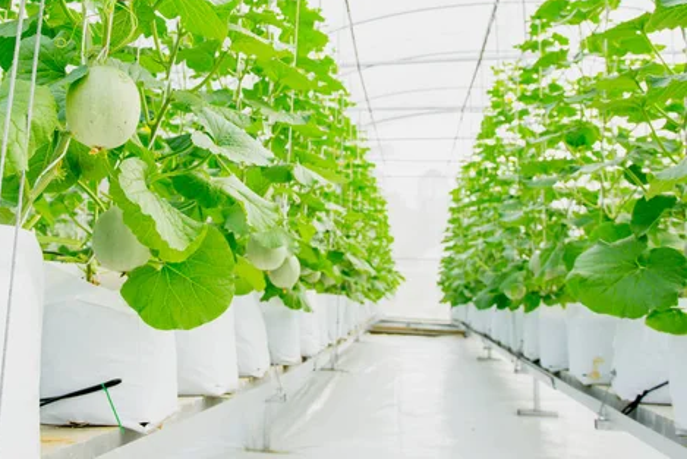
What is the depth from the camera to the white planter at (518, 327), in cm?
411.3
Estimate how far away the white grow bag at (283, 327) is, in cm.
268.0
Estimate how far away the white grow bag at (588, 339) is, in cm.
242.8
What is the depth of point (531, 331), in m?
3.566
